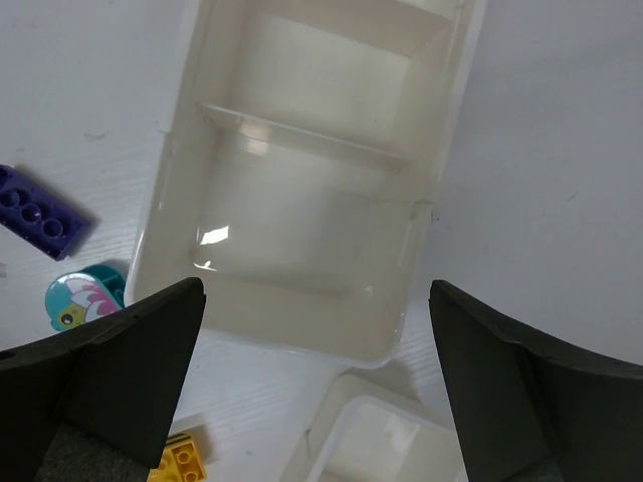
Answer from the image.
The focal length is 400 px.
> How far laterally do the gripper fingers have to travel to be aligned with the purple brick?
18.6 cm to the left
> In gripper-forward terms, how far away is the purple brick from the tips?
9.6 cm
